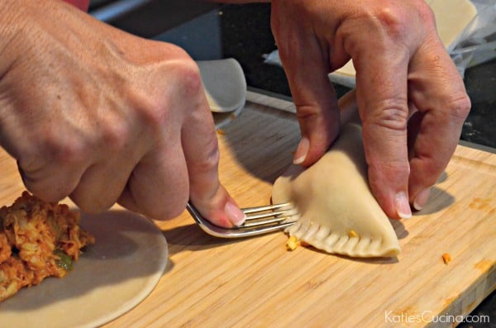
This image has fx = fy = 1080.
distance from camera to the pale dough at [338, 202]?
Depth: 50.0 cm.
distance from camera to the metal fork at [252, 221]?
Depth: 50.9 cm.
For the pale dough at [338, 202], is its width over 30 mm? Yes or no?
yes
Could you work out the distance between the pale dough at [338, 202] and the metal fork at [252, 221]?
They're about 4.2 cm apart.
